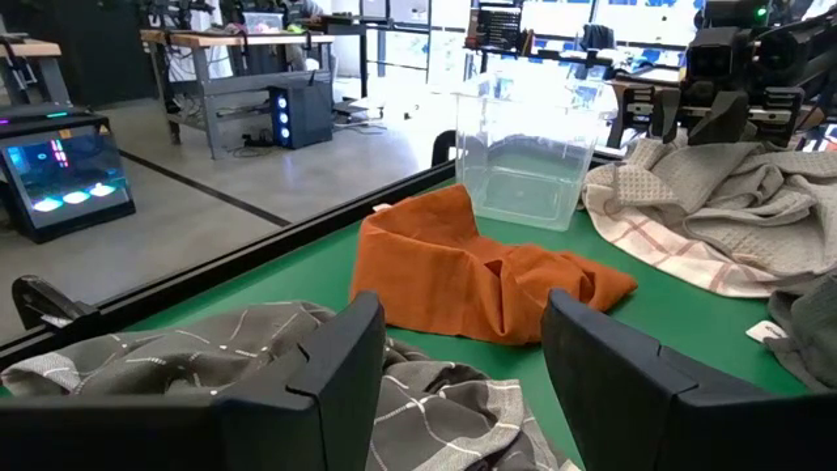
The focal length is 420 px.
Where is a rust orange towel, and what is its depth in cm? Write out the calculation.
Position in the image: (463, 285)
Endpoints: (359, 245), (634, 288)
Size in the image = √((634 − 359)² + (288 − 245)²) = 278 px
True size ≈ 24.4 cm
Depth = focal length × true size ÷ size in the image = 420 × 24.4 ÷ 278 = 36.9 cm
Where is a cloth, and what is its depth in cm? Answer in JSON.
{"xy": [801, 305], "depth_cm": 32.4}
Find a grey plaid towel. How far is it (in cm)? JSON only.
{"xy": [454, 420], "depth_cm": 22.9}
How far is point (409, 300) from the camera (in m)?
0.35
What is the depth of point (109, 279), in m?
1.75
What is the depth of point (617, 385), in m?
0.07
